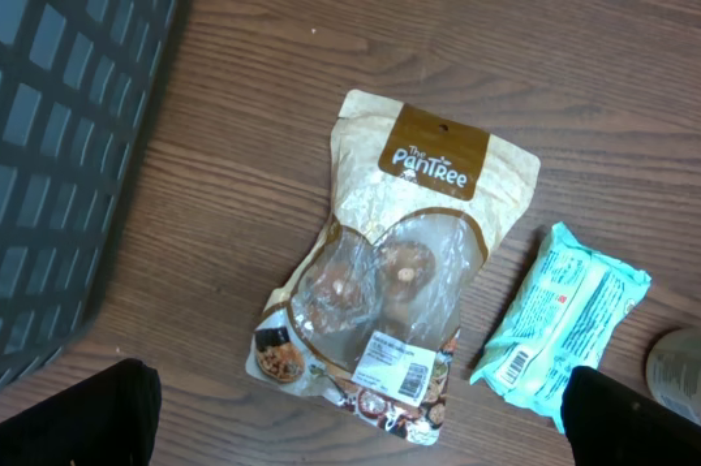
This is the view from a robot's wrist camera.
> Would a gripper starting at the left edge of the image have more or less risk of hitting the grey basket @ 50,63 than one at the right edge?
more
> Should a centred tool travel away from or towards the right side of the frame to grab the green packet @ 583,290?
towards
